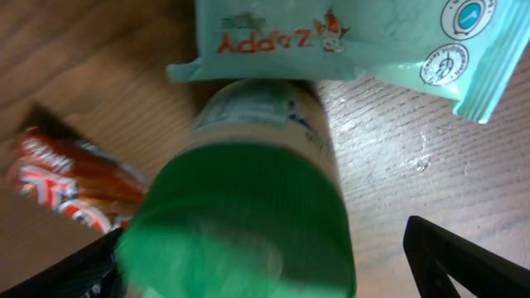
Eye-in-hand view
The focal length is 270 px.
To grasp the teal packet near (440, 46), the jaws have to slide right.
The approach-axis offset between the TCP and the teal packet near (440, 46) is 18 mm.
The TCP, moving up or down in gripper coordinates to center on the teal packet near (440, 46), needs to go 65 mm up.
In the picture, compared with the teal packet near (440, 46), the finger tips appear lower.
